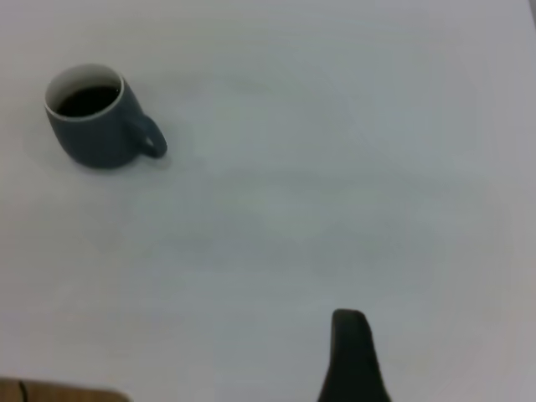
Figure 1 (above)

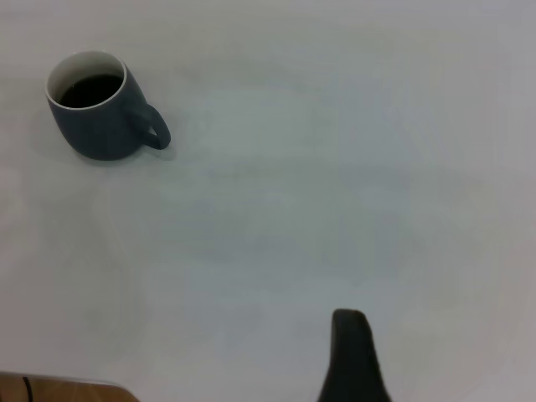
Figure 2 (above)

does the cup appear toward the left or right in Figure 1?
left

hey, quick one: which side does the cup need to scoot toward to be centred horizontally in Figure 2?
right

